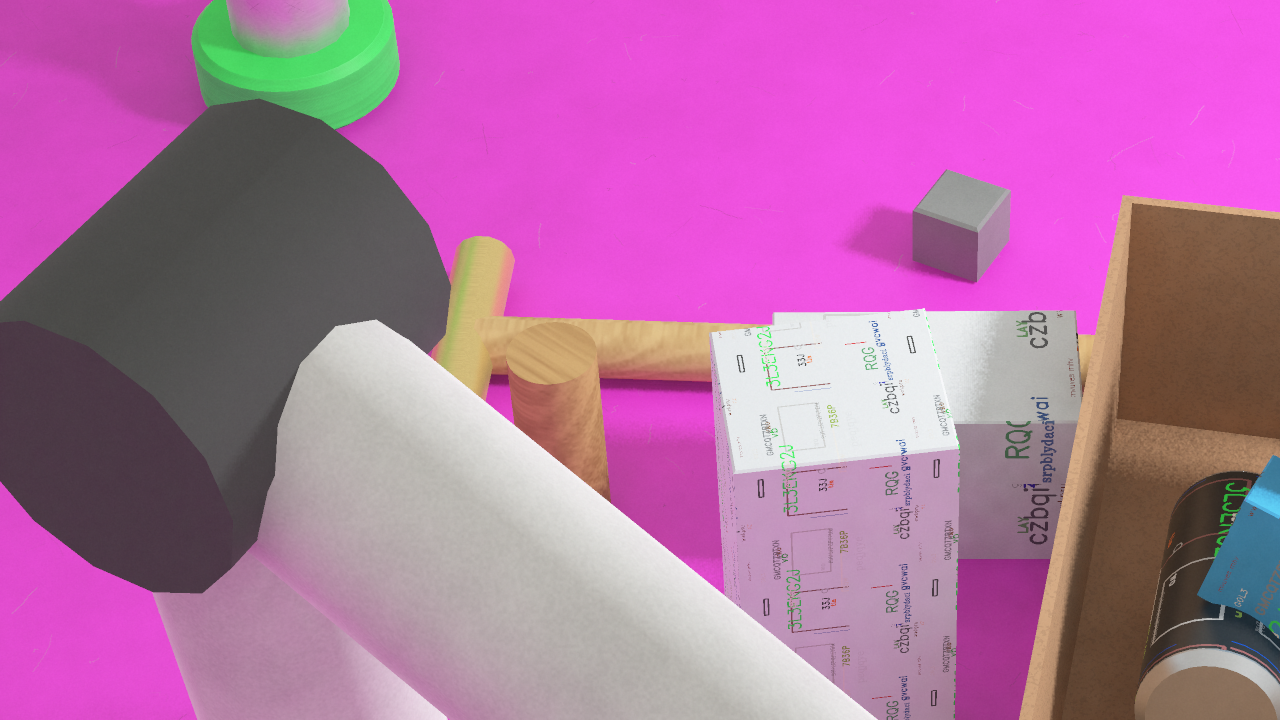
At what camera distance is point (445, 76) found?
1440 millimetres

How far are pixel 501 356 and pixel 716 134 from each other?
0.619ft

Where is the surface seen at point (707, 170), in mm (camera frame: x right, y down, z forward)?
(31, -87, 1377)

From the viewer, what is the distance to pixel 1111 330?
1.134 metres

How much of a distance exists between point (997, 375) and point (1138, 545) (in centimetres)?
9.5

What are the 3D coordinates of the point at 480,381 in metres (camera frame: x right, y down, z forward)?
(-0.067, 0.009, 1.255)

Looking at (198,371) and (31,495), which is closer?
(198,371)

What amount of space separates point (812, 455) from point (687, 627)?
0.491m

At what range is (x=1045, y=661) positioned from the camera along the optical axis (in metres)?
1.006

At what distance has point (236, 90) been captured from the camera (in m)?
1.395

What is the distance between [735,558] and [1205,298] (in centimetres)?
27.8

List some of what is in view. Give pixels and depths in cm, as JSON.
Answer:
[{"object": "cylinder", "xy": [560, 398], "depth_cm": 115.9}]

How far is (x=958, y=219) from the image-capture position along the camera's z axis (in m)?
1.294

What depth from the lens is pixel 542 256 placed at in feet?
4.399

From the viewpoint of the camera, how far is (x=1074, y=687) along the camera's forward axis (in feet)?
3.735

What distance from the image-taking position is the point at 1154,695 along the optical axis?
103.1cm

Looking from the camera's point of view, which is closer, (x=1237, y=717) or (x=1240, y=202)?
(x=1237, y=717)
